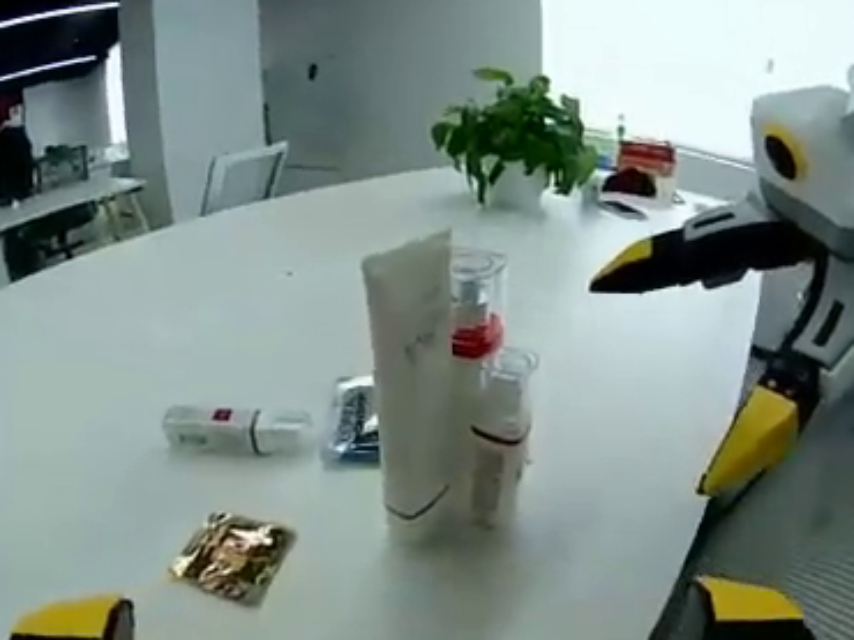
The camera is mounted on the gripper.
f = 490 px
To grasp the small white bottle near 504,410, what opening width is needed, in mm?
Approximately 32 mm

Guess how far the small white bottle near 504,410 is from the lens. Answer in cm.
Approximately 24.8 cm

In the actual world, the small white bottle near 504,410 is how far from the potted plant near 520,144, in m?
Approximately 0.888 m

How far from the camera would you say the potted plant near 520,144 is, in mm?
Approximately 946 mm

